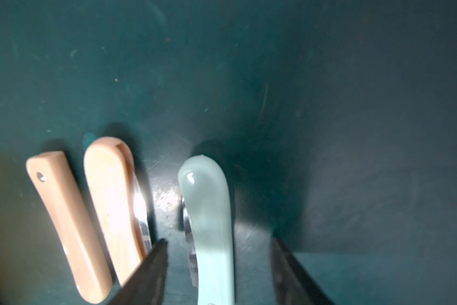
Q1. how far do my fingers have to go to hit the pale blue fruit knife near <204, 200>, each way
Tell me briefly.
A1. Move 0.004 metres to the left, 0.031 metres up and 0.001 metres forward.

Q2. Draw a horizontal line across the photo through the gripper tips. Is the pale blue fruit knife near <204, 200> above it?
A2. Yes.

